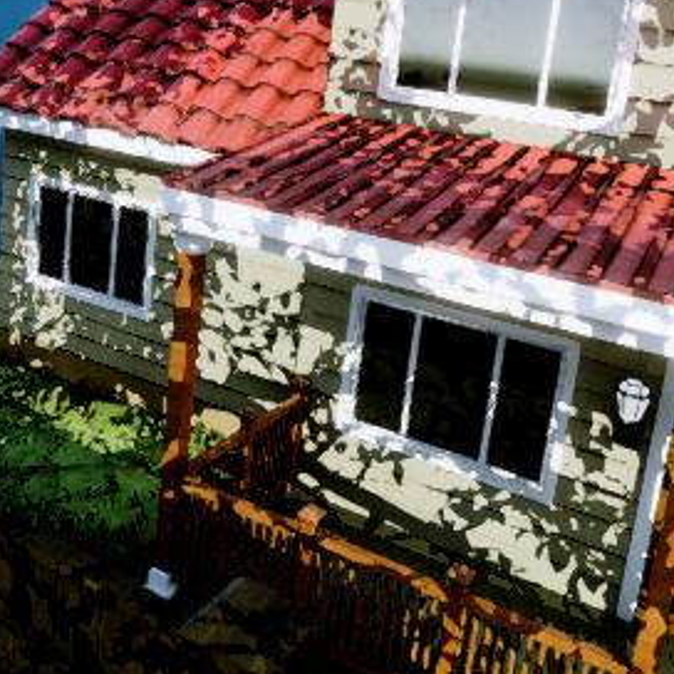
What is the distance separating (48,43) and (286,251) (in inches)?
247

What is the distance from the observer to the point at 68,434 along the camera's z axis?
9.11m

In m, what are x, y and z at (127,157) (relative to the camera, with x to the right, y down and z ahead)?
(-2.39, -2.09, 9.00)

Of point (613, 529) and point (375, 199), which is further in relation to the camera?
point (613, 529)

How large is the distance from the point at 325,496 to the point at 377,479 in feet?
1.97

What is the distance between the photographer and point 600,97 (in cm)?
558

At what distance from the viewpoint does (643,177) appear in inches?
209

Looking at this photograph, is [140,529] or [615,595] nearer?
[615,595]

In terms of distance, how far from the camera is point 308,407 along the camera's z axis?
297 inches

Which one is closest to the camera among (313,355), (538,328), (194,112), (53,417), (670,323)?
(670,323)

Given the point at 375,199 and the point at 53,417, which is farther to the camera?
the point at 53,417

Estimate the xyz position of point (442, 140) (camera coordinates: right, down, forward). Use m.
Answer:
(0.82, -1.56, 6.00)

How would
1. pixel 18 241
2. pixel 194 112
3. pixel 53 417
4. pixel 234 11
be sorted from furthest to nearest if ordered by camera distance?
pixel 18 241, pixel 53 417, pixel 234 11, pixel 194 112

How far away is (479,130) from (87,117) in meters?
4.65

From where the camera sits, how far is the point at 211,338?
9059 mm

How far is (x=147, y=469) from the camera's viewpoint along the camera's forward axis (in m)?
8.70

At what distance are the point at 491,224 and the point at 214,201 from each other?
5.68 feet

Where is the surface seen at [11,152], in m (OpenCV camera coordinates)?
(-4.05, -2.35, 9.88)

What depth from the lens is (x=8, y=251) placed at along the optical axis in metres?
10.3

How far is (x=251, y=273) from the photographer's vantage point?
859 centimetres

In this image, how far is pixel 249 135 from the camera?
772 cm

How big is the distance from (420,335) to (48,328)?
5549 millimetres

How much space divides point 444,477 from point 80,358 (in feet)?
17.2
